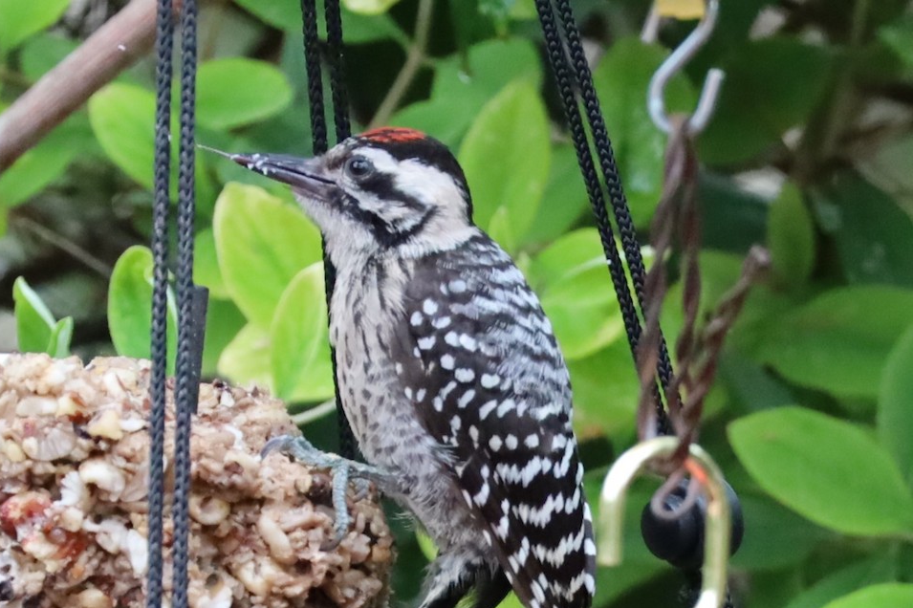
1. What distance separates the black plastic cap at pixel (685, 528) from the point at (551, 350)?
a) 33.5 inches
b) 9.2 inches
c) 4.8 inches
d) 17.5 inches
c)
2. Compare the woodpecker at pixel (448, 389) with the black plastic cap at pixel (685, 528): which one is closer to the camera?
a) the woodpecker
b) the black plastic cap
b)
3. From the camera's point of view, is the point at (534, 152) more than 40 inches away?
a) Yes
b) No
b)
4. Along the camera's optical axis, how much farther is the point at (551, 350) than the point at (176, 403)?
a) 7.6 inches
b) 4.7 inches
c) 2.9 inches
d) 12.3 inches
b)
